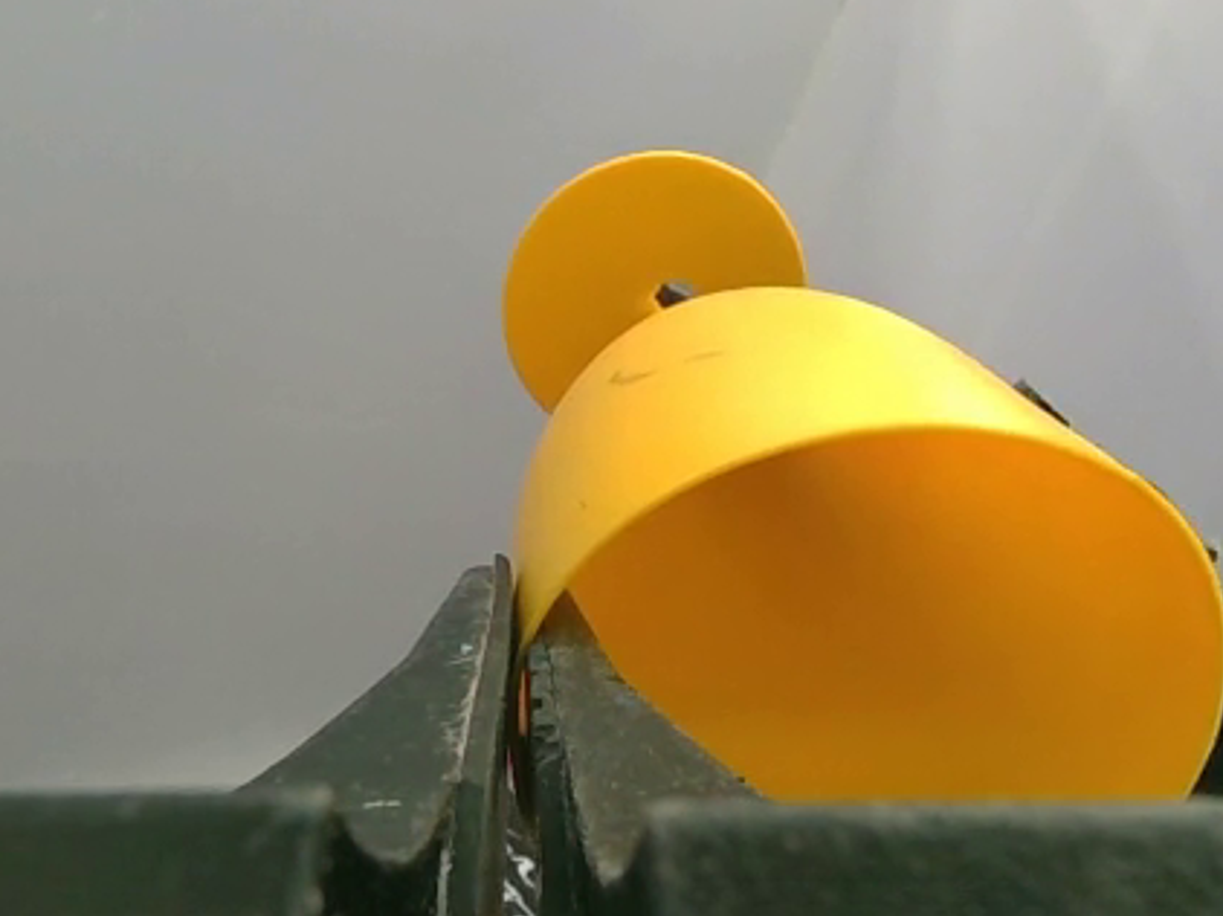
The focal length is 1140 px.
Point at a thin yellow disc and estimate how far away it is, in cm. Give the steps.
Position in the image: (653, 218)
Opposite edges: (505, 321), (767, 191)
Size in the image = sqrt((767 - 505)^2 + (321 - 191)^2) = 292 px
Real size ≈ 6.9 cm
Distance = focal length * real size / size in the image = 1140 * 6.9 / 292 = 26.9 cm
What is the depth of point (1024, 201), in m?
0.769
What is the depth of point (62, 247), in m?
0.618
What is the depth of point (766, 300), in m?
0.151
